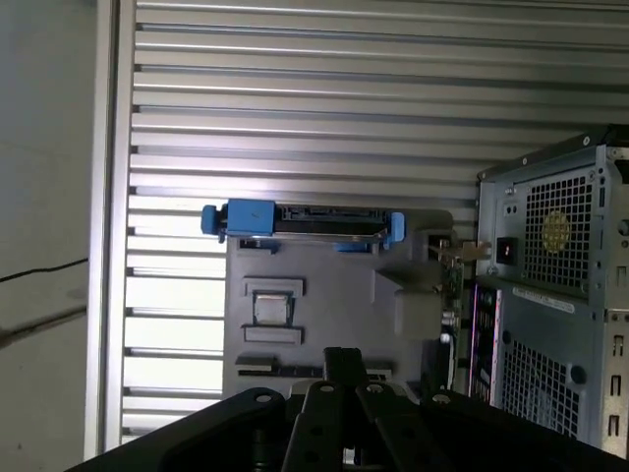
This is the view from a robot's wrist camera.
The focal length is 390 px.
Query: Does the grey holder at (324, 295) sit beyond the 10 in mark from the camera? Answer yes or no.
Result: yes
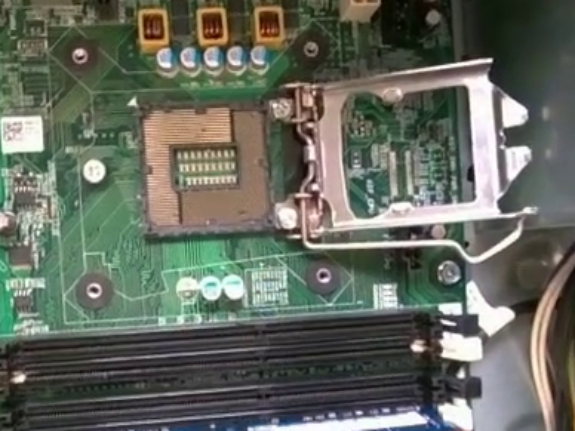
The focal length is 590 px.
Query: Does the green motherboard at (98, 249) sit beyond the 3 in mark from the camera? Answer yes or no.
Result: yes
